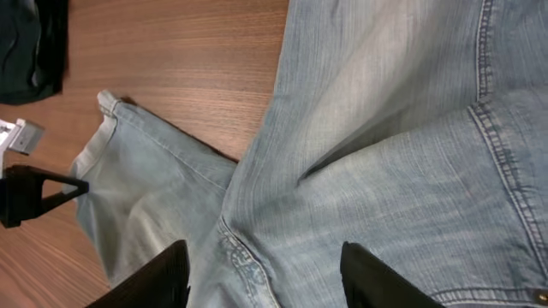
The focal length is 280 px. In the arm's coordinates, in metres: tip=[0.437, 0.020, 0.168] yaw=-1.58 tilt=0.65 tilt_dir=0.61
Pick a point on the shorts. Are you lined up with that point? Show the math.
Shorts: at (360, 146)
Spot straight below the gripper: (348, 206)
Offset right in the picture: about 0.010 m
Offset up in the picture: about 0.056 m
Picture right, in the arm's axes = (cos(yaw), sin(yaw)) = (cos(-1.58), sin(-1.58)) = (-0.009, -1.000)
Picture up, in the arm's axes = (-sin(yaw), cos(yaw)) = (1.000, -0.009)
Move = offset right * picture right + offset up * picture up = 0.010 * (-0.009, -1.000) + 0.056 * (1.000, -0.009) = (0.056, -0.011) m
Target = tip + move = (0.437, 0.020) + (0.056, -0.011) = (0.493, 0.009) m
Distance to move = sqrt(0.056^2 + (-0.011)^2) = 0.057 m
Lined up (within 0.02 m)? 0.057 >= 0.02, so no
